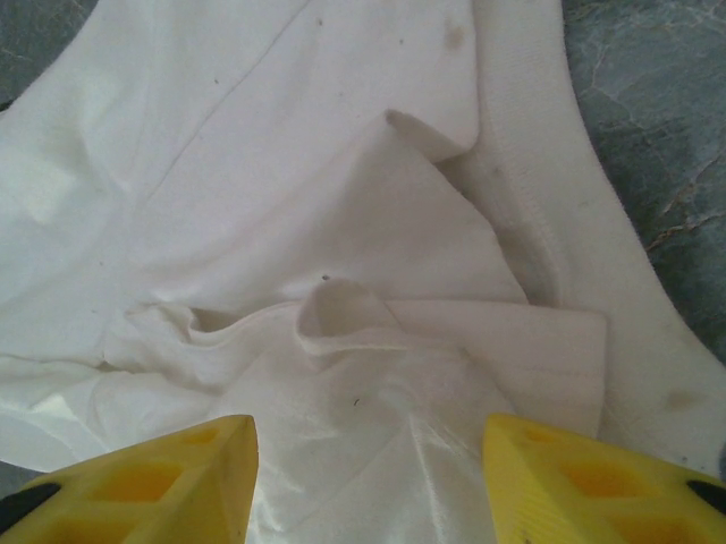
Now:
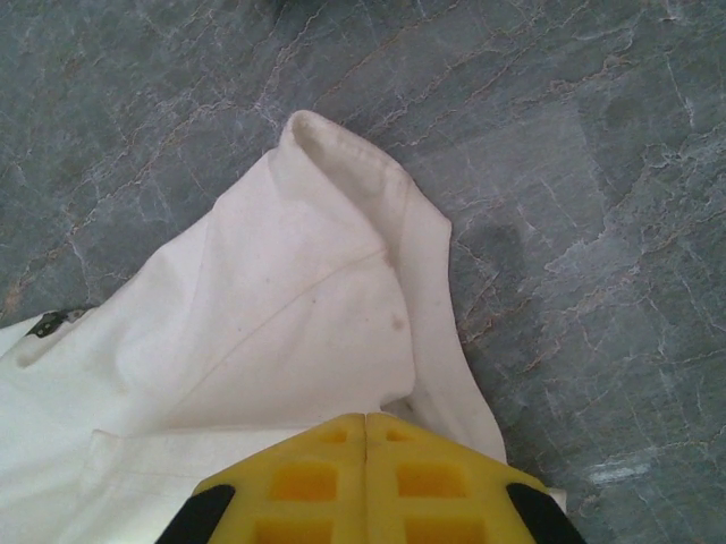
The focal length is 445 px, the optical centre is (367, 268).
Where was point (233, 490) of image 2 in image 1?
on the gripper
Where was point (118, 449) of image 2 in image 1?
[136, 324]
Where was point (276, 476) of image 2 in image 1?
on the gripper
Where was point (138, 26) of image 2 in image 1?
out of view
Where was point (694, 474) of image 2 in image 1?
out of view
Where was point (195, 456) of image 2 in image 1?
[218, 349]
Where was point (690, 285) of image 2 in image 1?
out of view
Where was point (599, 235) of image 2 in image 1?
out of view
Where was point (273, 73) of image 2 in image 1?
out of view
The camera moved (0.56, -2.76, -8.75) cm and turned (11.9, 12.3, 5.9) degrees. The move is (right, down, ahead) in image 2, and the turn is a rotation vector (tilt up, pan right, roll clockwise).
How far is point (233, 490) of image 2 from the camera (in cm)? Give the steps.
In image 1: it moves with the camera, so can't triangulate
Depth by eye ≈ 6.3 cm
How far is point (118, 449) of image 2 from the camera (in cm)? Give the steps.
In image 1: (136, 324)
Lens distortion: small
Without the rotation = (136, 324) rotated by (-11.9, -12.3, -5.9) degrees = (-9, 474)
Parallax in x = -9 - 118 = -127 px
Pixels from centre = -9 - 367 = -376 px
Depth = (focal length · move right - pixels from centre · move ahead) / parallax = (445 · 0.56 - (-376) · (-8.75)) / (-127) = (249.2 - 3290) / (-127) = -3040.8 / (-127) = 23.9 cm
